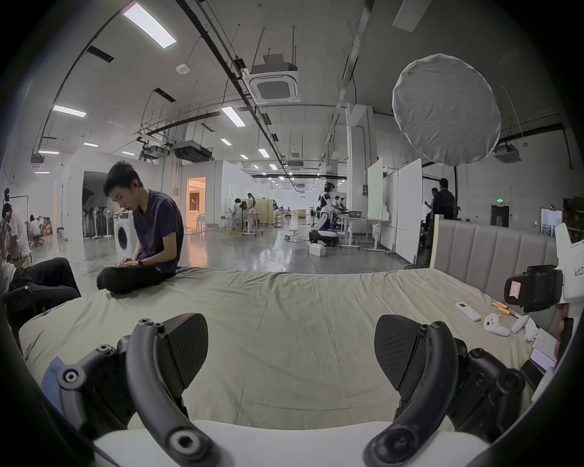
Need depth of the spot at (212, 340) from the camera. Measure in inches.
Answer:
15.3 inches
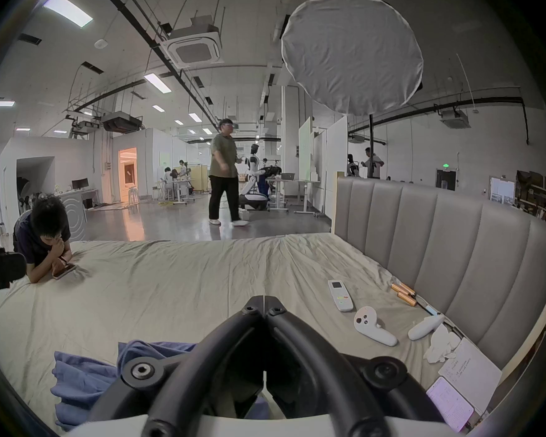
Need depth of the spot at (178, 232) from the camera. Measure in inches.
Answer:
103.9 inches
